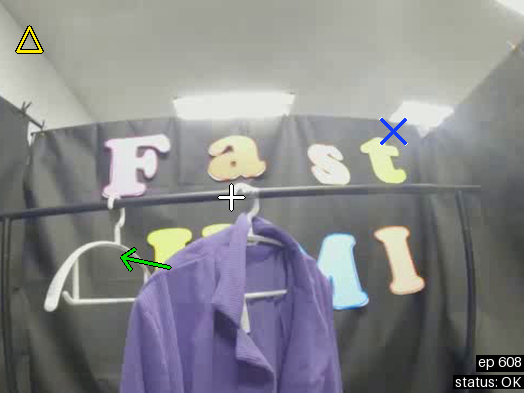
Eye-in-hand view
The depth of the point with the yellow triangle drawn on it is 1.83 meters.
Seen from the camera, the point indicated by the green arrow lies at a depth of 1.10 meters.
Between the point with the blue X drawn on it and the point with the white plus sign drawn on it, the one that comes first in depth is the point with the white plus sign drawn on it.
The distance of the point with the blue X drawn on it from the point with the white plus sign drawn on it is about 1.19 meters.
